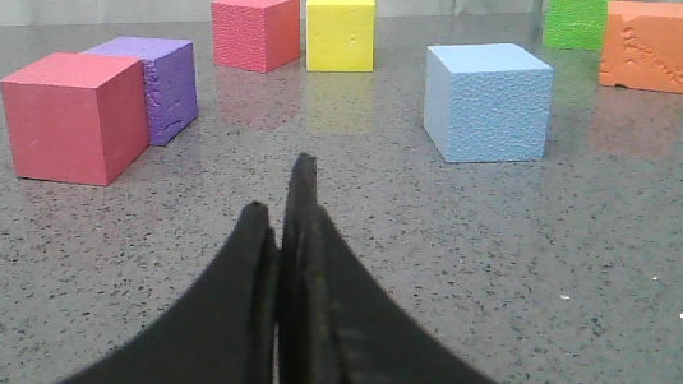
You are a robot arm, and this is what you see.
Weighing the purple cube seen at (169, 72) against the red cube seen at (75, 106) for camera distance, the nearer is the red cube.
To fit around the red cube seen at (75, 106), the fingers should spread 7.9 centimeters.
